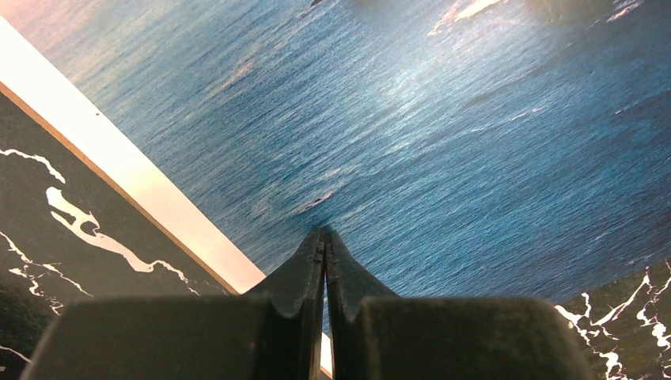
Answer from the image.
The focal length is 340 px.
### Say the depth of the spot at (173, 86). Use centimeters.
11.4 centimeters

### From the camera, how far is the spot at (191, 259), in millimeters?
154 millimeters

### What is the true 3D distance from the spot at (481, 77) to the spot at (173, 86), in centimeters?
10.7 centimeters

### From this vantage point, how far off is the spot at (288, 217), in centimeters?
14.5 centimeters

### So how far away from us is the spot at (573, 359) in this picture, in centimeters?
3.0 centimeters

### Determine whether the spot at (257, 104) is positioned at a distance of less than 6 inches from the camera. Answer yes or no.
Yes

